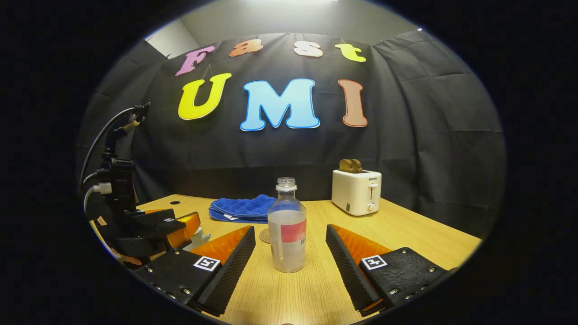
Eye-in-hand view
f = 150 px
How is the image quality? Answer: It is fairly clear and well lit, with strong fisheye distortion and dark edges.
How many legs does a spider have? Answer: Eight legs
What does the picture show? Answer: A fisheye view from a gripper shows a clear bottle on a wooden table, with a blue cloth, a white toaster and a robot arm nearby, in front of a black curtain with colorful letters.
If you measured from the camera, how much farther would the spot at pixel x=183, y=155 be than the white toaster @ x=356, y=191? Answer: 18.0 cm
